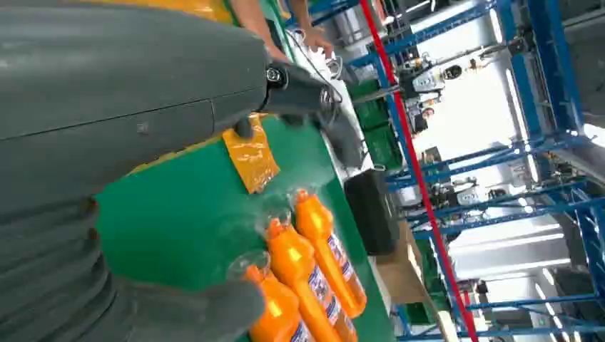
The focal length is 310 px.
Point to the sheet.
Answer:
(252, 159)

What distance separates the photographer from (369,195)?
34.58 inches

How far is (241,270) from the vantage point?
393 millimetres

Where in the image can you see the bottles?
(314, 271)

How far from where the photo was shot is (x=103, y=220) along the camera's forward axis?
284mm
